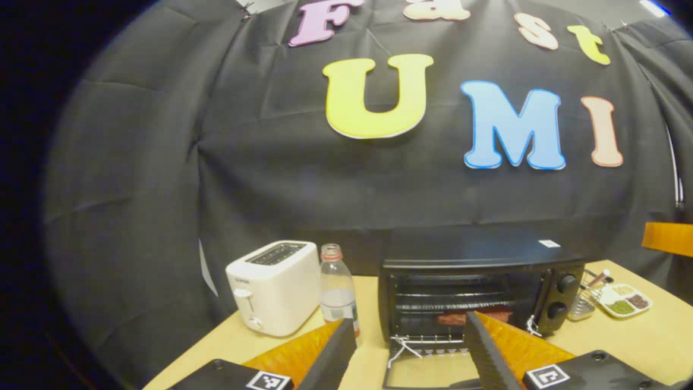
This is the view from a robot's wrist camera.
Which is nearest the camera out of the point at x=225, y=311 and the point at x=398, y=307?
the point at x=398, y=307
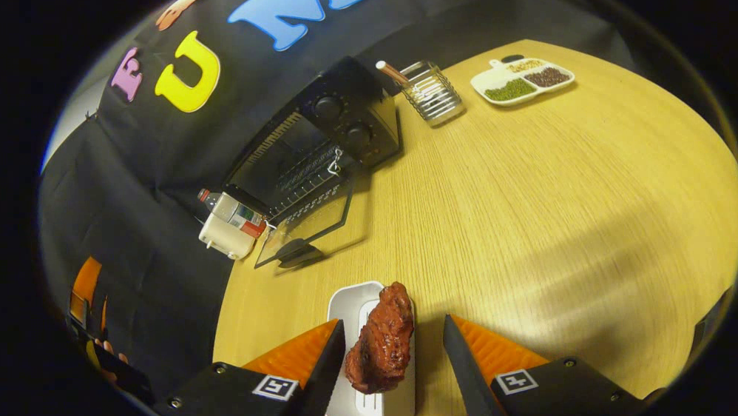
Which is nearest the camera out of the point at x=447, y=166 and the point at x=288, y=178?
the point at x=447, y=166
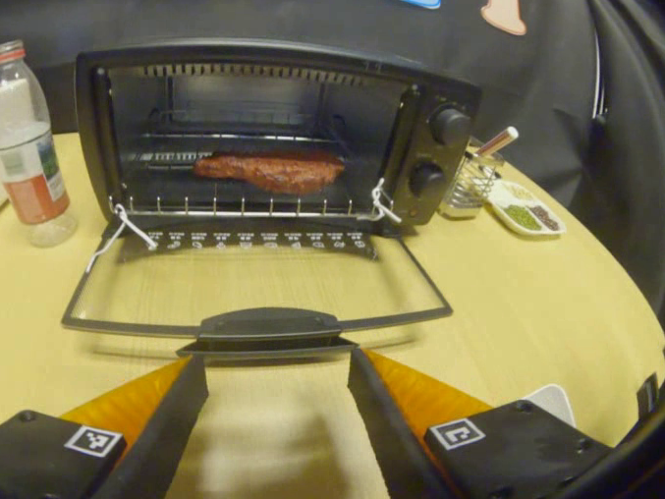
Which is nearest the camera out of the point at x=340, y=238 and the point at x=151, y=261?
the point at x=151, y=261
